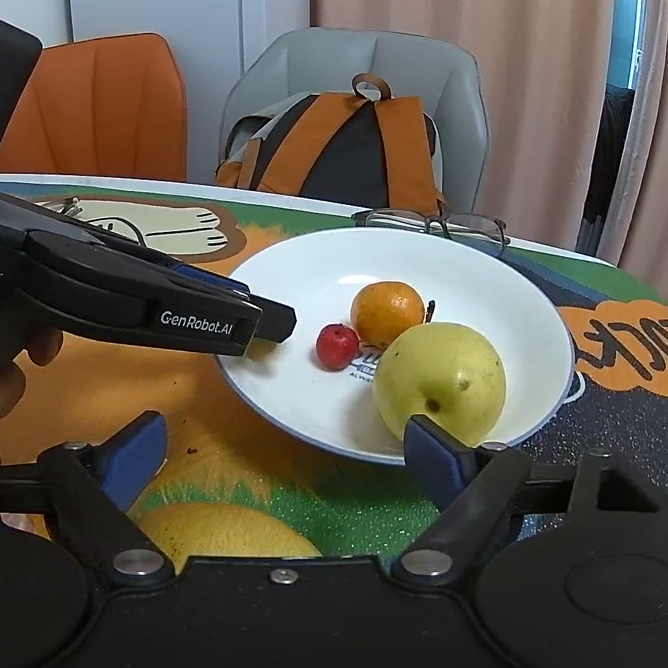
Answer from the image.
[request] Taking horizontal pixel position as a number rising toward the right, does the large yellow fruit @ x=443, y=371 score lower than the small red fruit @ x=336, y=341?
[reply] no
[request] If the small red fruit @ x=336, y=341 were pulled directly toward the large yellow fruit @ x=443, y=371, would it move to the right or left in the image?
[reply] right
